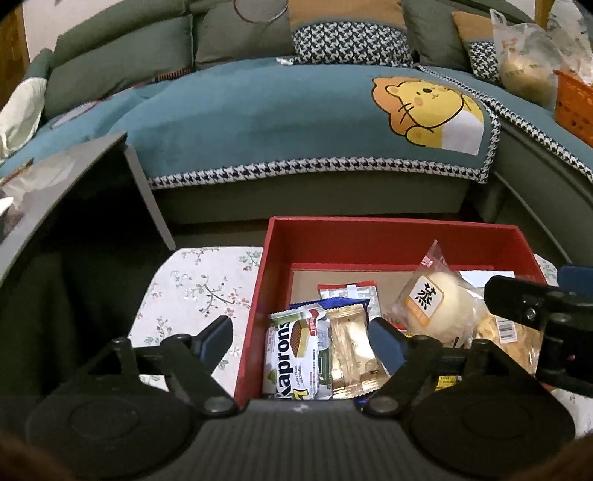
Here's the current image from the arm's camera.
Depth comparison of the dark side table located at (72, 183) and the gold pack located at (353, 353): the farther is the dark side table.
The depth of the red box located at (388, 236) is 27.5 cm.
Seen from the camera, the surface at (428, 356) lies at a depth of 8.1 cm.
Looking through the camera, the surface at (303, 24) is about 63.8 cm away.
Judging by eye, the surface at (475, 129) is 41.3 cm from the camera.
The surface at (202, 384) is at a depth of 6.6 cm.
From the dark side table located at (72, 183) to the red box located at (388, 236) it is 38.6 cm.
Relative to the camera, the surface at (116, 110) sits at a depth of 52.9 cm.
